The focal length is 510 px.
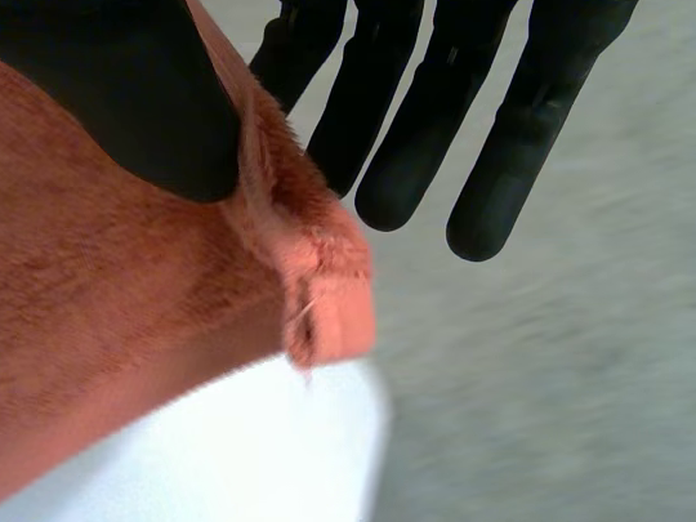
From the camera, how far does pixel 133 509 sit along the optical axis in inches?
11.72

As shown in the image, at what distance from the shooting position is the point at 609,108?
52.6cm

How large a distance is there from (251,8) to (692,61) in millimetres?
455

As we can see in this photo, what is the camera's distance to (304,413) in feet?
1.692

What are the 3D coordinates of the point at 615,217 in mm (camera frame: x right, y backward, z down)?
(288, -560, -48)

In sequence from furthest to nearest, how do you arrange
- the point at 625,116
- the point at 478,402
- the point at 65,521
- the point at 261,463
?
1. the point at 478,402
2. the point at 625,116
3. the point at 261,463
4. the point at 65,521

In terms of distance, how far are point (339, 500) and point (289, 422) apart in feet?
0.305

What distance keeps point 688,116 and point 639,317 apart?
222mm

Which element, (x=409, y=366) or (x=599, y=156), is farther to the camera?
(x=409, y=366)

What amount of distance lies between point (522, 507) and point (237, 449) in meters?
0.479

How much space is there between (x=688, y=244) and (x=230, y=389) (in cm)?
49.6

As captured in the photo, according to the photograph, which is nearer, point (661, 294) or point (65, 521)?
point (65, 521)

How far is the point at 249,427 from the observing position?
428mm

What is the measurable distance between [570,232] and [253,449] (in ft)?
1.329

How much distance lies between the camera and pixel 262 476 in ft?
1.357

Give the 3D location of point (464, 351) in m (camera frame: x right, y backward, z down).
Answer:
(0.145, -0.646, 0.112)

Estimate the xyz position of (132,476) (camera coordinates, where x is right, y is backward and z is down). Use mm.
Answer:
(-132, -307, 132)

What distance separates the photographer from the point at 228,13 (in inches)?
22.14

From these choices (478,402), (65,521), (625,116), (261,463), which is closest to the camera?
(65,521)

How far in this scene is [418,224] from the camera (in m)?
0.604

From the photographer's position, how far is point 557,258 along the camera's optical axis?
0.586 m

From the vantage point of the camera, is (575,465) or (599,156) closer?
(599,156)

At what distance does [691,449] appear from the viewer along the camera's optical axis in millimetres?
630
